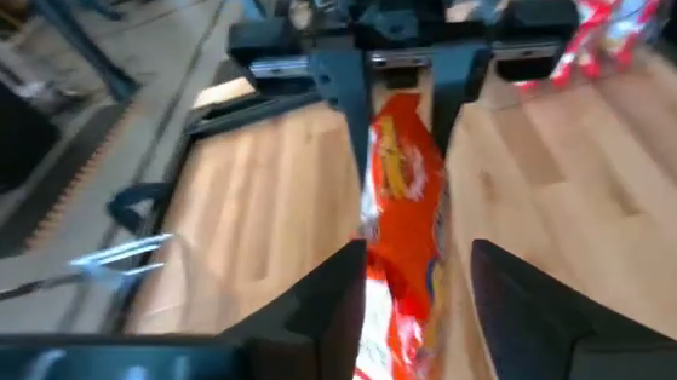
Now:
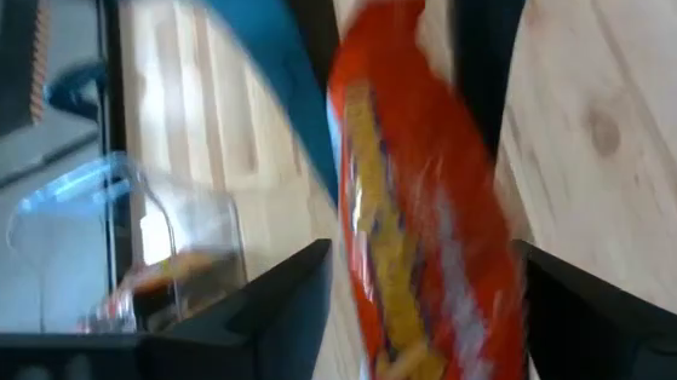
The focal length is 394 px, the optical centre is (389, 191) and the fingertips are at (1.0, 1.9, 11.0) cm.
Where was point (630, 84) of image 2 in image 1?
[556, 244]
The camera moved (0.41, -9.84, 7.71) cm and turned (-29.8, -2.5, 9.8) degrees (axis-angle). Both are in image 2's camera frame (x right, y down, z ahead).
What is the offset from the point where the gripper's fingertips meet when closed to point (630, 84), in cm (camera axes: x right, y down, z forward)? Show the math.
Match in image 1: (556, 244)
Lens distortion: small
Corrected for the turn = (556, 244) rotated by (29.8, 2.5, -9.8) degrees = (582, -5)
Disparity in y = -5 - 84 = -89 px
Pixels from centre = -5 - 191 = -196 px
Depth = (focal length * move down - pixels from centre * move ahead) / disparity = (394 * (-9.84) - (-196) * 7.71) / (-89) = (-3876.96 - (-1511.16)) / (-89) = -2365.8 / (-89) = 26.6 cm
Right of the camera ~ 16.5 cm
Down from the camera ~ -7.3 cm
From the fingertips = (right, down, depth) - fingertips = (16.5, -7.3, 26.6) - (1.0, 1.9, 11.0) = (15.5, -9.2, 15.6) cm
Between the fingers? no
